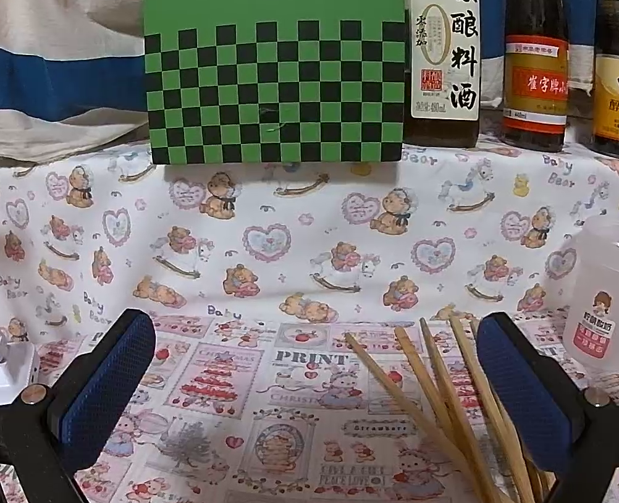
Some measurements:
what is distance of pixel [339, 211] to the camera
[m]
0.278
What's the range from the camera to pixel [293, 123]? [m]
0.232
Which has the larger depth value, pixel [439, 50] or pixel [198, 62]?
pixel [439, 50]
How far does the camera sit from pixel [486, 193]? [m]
0.270
